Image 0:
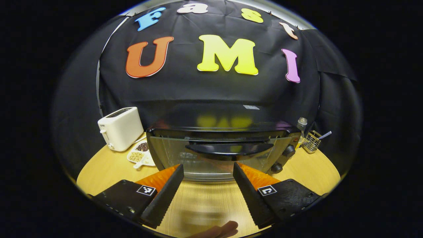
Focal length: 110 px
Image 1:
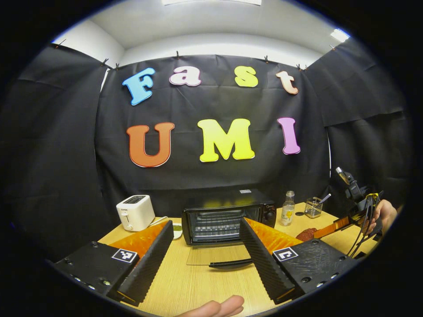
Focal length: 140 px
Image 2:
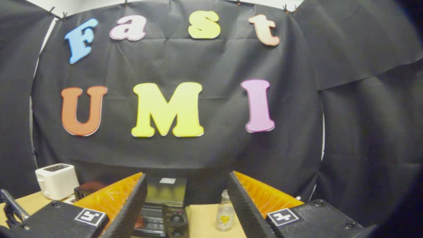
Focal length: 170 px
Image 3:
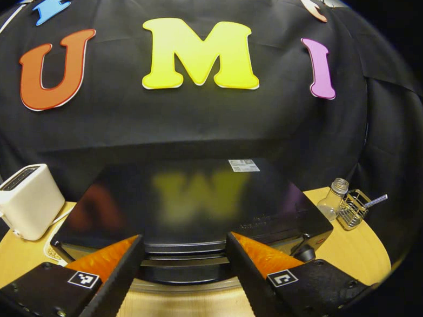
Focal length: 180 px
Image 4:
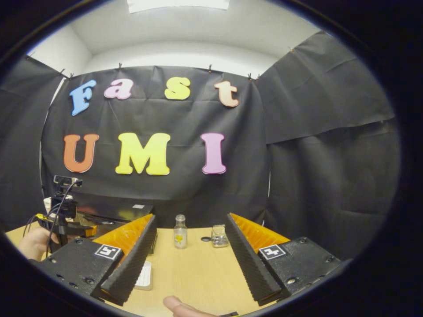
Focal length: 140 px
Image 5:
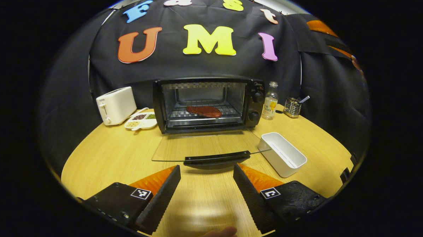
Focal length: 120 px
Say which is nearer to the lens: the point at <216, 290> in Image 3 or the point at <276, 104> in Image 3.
point at <216, 290> in Image 3
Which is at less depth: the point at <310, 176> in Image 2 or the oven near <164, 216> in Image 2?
oven near <164, 216> in Image 2
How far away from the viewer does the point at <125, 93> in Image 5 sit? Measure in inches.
17.5
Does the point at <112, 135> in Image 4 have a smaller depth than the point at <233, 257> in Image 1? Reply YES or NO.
NO
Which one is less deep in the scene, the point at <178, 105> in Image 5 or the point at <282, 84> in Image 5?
point at <178, 105> in Image 5
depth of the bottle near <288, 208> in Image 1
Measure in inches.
20.8
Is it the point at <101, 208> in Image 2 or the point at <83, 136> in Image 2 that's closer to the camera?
point at <101, 208> in Image 2
